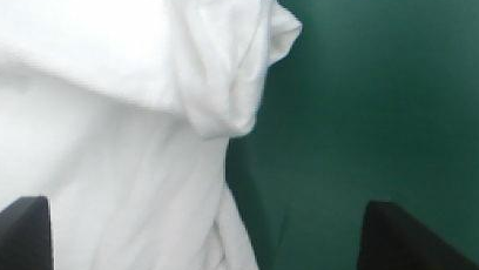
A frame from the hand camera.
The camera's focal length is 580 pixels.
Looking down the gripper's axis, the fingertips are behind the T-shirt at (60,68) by 6 centimeters.
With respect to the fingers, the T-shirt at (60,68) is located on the left.
